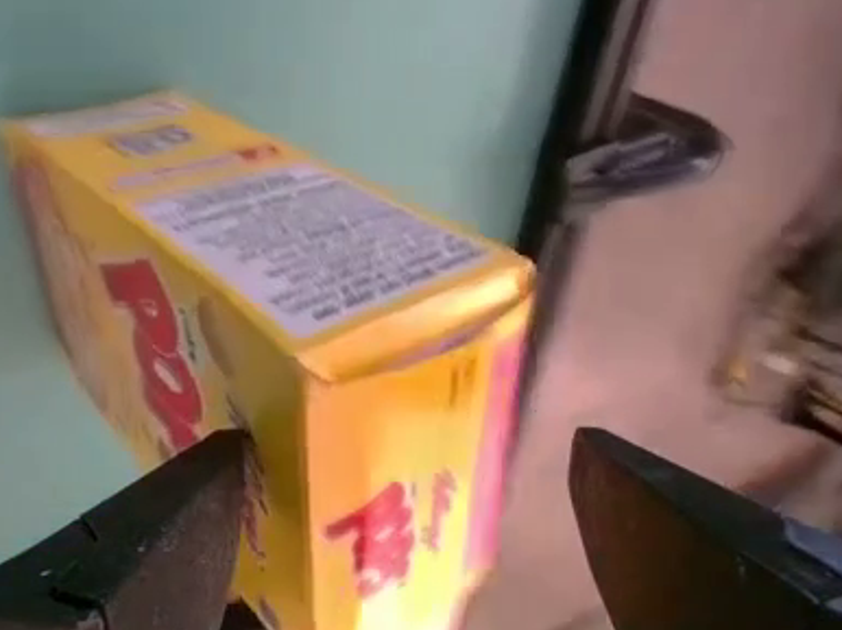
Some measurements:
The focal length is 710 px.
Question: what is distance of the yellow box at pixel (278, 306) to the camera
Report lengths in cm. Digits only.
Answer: 9.7

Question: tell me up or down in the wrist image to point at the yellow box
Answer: up

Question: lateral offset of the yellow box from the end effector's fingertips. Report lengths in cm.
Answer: left: 2.2

